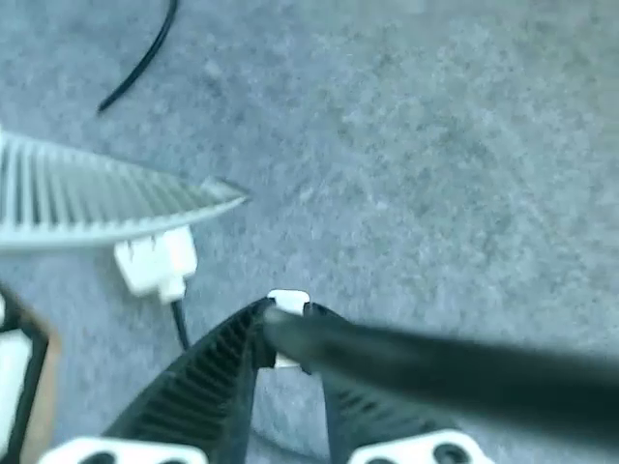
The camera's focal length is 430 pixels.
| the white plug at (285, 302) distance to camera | 127mm |
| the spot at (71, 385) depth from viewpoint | 206mm |
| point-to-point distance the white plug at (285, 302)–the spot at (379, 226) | 97mm |
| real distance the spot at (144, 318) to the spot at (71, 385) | 46mm |
